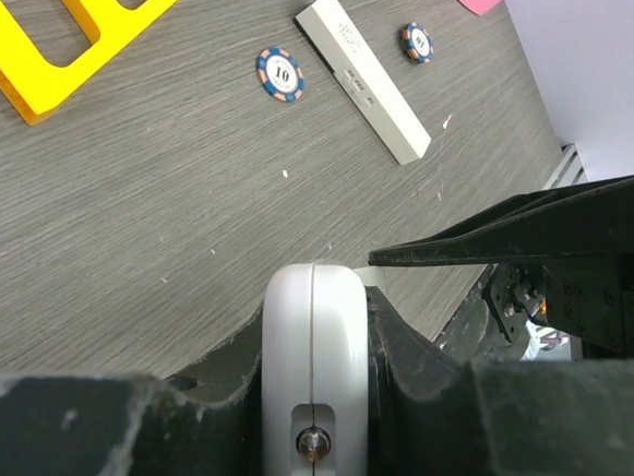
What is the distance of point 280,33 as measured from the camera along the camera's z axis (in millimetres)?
350

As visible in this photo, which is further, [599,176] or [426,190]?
[599,176]

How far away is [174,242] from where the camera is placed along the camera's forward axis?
268mm

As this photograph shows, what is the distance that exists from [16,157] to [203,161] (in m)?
0.10

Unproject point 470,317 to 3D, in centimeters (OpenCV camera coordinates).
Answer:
(15.0, 7.7, 45.1)

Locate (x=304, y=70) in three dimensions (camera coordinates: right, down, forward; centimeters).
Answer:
(-0.9, -12.8, 35.9)

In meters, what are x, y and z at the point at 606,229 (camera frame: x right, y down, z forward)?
(0.086, -0.002, 0.135)

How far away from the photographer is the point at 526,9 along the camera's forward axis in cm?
67.0

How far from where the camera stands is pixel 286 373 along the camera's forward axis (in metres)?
0.07

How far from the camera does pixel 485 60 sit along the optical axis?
574 mm

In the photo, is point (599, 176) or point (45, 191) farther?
point (599, 176)

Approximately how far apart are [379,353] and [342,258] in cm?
26.0

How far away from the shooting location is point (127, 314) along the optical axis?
0.24 metres

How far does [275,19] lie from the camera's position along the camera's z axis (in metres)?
0.35

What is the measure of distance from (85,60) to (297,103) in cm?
15.1

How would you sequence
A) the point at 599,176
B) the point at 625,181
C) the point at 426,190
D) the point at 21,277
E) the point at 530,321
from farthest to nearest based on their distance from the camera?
the point at 599,176 > the point at 530,321 > the point at 426,190 > the point at 21,277 > the point at 625,181

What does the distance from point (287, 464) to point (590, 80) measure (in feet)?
2.52

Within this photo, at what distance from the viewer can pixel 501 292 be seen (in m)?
0.48

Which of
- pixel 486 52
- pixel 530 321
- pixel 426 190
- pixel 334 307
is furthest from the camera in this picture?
pixel 486 52

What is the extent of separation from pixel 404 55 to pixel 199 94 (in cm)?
24.2

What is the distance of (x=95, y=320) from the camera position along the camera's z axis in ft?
0.77

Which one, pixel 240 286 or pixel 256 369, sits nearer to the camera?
pixel 256 369
